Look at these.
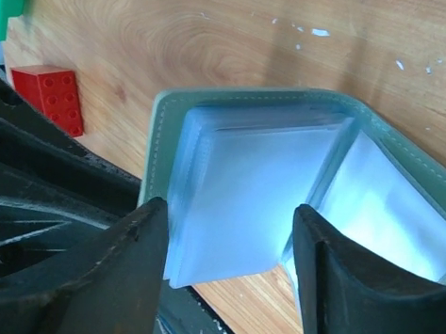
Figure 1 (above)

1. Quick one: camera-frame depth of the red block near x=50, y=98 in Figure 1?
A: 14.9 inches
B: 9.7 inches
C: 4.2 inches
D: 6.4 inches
A: 14.9 inches
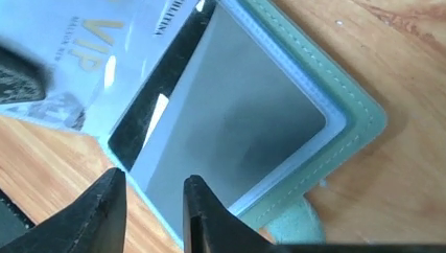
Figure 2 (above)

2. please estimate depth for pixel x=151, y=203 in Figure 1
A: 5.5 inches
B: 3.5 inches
A: 5.5 inches
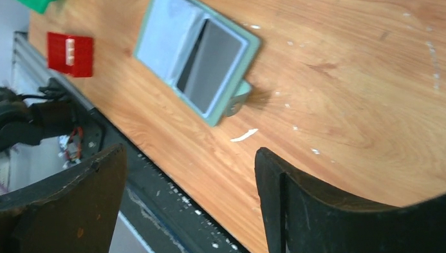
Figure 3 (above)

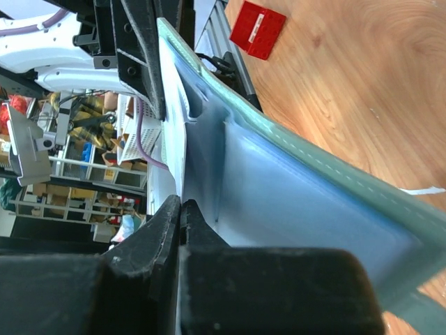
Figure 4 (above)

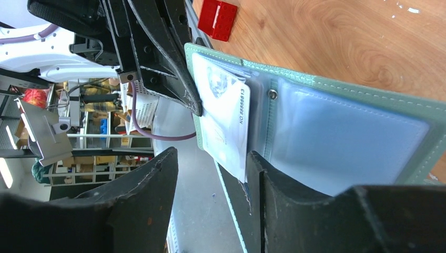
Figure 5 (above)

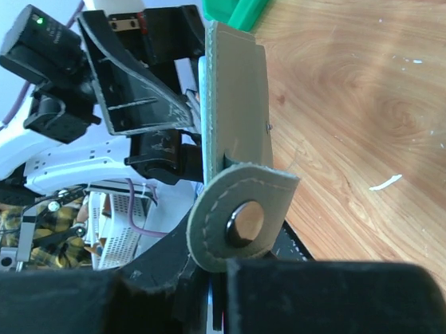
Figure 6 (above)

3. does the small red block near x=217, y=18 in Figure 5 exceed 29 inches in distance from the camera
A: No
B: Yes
A: No
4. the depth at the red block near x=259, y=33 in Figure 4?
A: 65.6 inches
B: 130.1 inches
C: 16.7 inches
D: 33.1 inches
C: 16.7 inches
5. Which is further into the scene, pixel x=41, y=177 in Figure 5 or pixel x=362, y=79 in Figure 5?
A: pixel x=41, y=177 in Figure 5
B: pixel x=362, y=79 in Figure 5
A: pixel x=41, y=177 in Figure 5
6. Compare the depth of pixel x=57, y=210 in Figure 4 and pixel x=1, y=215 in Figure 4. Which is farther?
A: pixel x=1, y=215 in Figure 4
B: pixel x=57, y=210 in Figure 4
B: pixel x=57, y=210 in Figure 4
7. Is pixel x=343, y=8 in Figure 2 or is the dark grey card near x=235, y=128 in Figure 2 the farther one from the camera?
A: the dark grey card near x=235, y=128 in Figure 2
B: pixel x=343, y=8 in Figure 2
A: the dark grey card near x=235, y=128 in Figure 2
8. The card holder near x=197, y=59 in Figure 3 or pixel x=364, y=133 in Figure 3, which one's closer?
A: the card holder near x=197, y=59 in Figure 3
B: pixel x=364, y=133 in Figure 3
B: pixel x=364, y=133 in Figure 3
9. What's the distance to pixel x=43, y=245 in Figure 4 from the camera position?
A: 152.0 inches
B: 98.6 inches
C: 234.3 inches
A: 152.0 inches
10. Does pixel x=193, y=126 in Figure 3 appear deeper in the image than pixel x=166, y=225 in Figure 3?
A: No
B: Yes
A: No
